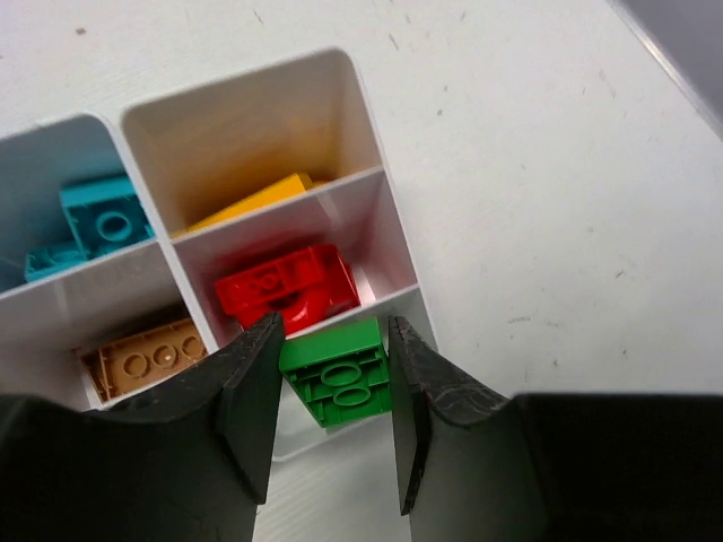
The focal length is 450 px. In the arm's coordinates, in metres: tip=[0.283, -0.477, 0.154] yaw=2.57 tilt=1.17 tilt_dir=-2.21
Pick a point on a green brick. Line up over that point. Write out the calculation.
Green brick: pixel (334, 367)
Spot straight below the gripper: (337, 325)
Offset right in the picture ≈ -0.001 m
Offset up in the picture ≈ -0.014 m
Picture right, in the arm's axes = (cos(yaw), sin(yaw)) = (cos(2.57), sin(2.57)) = (-0.841, 0.541)
Picture up, in the arm's axes = (-sin(yaw), cos(yaw)) = (-0.541, -0.841)
Move = offset right × picture right + offset up × picture up = -0.001 × (-0.841, 0.541) + (-0.014) × (-0.541, -0.841) = (0.008, 0.011) m
New position = tip + move = (0.283, -0.477) + (0.008, 0.011) = (0.291, -0.466) m
Distance to move = √(0.008² + 0.011²) = 0.014 m
Lined up before the move (within 0.02 m)? 0.014 < 0.02, so yes
